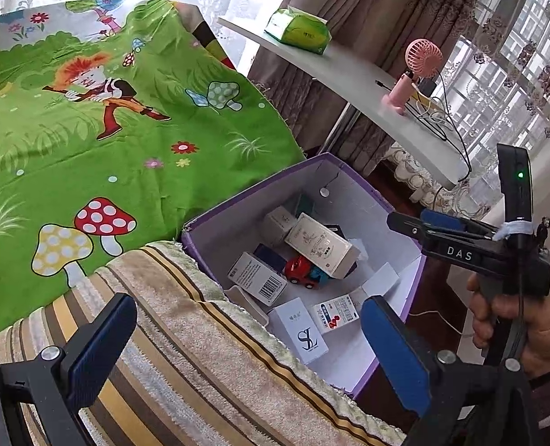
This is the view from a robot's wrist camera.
| depth of the spot at 196,380 | 12.1 cm |
| the spot at 130,265 depth | 17.5 cm |
| the spot at 123,86 depth from viewpoint | 37.5 cm |
| the spot at 117,135 depth value | 30.6 cm |
| line length the spot at 117,135 to the spot at 412,56 | 56.9 cm |
